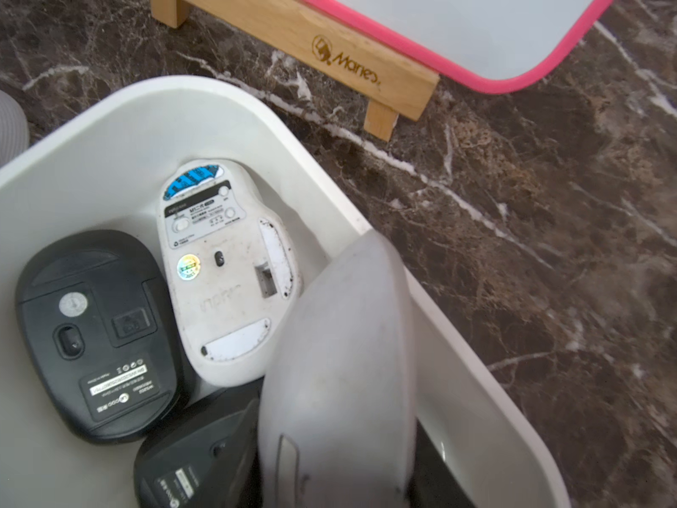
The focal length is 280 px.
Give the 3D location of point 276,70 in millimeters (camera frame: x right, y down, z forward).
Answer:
(-43, -116, 191)

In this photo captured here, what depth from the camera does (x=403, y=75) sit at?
134 millimetres

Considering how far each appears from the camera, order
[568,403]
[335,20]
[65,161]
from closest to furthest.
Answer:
[65,161], [335,20], [568,403]

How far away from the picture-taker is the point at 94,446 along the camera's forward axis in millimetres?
123

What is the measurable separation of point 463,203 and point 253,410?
0.558 feet

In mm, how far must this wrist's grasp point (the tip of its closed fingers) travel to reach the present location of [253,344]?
50

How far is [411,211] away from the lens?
18.7cm

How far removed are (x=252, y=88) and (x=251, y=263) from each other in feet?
0.40

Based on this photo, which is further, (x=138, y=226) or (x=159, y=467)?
(x=138, y=226)

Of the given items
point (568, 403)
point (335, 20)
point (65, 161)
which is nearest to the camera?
point (65, 161)

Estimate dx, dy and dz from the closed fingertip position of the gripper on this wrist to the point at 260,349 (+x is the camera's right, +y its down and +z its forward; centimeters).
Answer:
(-3.1, -1.0, 3.4)

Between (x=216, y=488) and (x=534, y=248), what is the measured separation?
0.21 m

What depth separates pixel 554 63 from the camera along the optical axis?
13.1 centimetres

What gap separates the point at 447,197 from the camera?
19.2 centimetres

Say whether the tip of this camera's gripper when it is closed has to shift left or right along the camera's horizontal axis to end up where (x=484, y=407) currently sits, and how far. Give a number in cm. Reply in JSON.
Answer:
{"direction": "right", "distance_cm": 6.3}

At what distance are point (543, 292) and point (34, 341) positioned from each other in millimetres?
272

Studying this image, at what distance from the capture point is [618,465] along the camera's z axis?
0.18m

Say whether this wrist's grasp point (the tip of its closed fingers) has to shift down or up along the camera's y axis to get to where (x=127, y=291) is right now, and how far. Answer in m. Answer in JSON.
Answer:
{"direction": "up", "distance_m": 0.034}

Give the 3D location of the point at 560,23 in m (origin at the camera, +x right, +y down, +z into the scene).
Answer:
(0.090, -0.088, 0.122)

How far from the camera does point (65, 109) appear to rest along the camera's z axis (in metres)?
0.17

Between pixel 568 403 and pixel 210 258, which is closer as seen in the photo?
pixel 210 258

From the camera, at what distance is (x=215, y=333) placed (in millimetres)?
128

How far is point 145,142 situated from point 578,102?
0.920 feet

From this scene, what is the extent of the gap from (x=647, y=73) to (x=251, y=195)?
30.3 cm

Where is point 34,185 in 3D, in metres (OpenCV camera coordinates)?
(-0.117, -0.025, 0.102)

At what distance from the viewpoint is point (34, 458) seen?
10.6 cm

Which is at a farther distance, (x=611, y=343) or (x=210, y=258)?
(x=611, y=343)
